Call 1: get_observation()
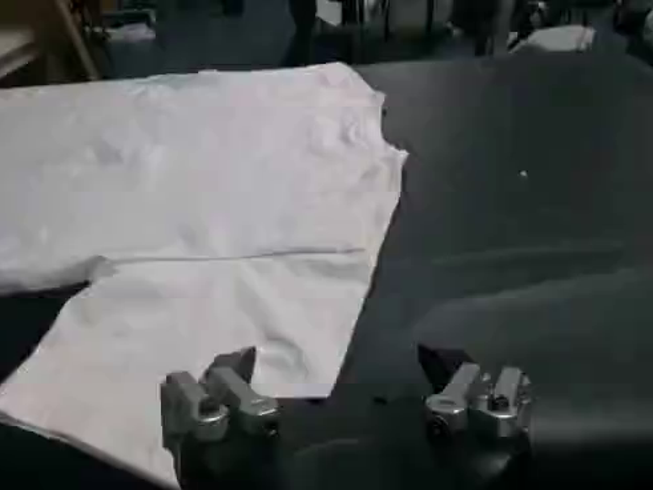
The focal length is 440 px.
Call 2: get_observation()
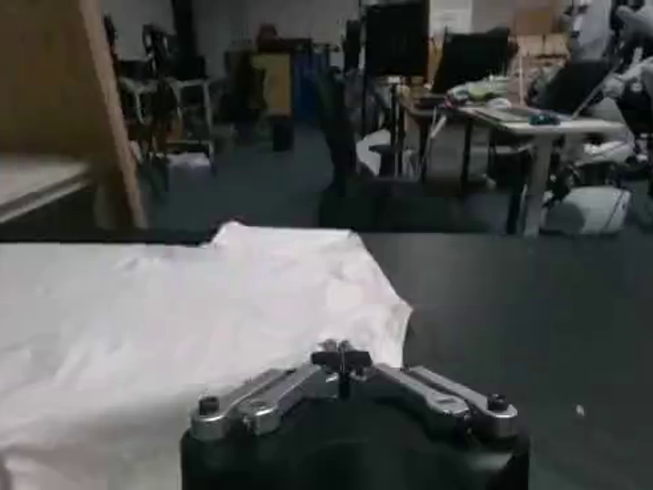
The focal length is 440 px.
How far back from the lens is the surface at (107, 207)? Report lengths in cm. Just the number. 129.0
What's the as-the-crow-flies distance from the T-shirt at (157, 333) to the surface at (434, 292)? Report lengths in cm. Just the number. 28.3
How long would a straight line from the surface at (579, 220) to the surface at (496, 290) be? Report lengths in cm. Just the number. 259.4
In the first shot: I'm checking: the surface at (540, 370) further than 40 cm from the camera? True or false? false
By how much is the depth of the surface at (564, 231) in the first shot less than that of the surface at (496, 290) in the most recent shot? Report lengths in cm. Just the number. 10.7
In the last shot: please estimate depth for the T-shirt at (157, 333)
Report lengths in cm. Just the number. 39.8
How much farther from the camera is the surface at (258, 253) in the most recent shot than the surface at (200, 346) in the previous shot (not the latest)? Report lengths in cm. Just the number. 30.2
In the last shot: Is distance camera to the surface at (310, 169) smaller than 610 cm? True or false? true
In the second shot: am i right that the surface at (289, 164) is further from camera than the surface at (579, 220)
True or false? true
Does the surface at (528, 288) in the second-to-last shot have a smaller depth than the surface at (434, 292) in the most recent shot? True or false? true
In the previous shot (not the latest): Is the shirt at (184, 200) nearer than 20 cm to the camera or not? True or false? false
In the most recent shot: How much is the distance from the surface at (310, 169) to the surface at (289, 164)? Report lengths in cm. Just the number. 32.2
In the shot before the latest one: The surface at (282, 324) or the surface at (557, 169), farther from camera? surface at (557, 169)
